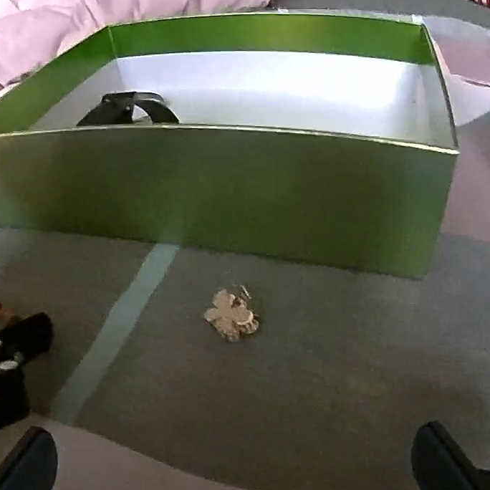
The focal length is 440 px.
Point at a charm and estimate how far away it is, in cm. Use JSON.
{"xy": [233, 318], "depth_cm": 18.4}
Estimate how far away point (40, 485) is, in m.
0.10
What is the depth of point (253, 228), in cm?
20.5
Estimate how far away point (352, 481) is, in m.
0.14
